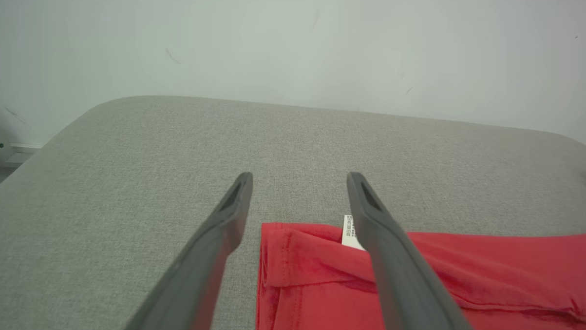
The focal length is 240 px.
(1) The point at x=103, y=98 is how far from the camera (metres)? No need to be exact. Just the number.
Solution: 0.56
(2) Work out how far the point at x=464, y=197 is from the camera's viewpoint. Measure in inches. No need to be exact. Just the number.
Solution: 11
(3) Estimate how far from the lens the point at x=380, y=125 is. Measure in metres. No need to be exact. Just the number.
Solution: 0.39
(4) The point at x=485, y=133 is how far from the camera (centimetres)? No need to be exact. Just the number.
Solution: 43
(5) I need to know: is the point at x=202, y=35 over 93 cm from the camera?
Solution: no
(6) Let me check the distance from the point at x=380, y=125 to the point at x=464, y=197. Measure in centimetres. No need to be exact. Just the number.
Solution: 17
